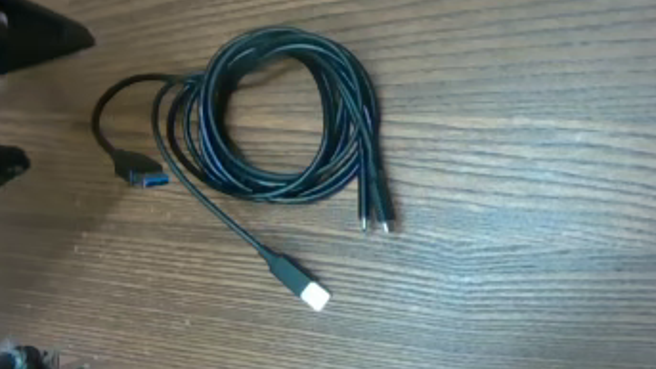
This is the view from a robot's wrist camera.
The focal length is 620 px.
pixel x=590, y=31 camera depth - 34.4 centimeters
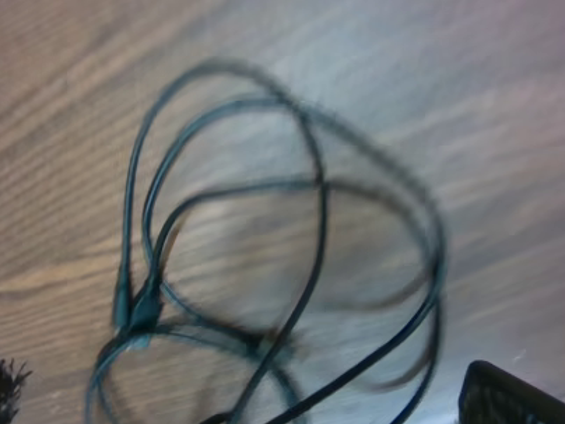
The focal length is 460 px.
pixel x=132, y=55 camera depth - 26.9 centimeters
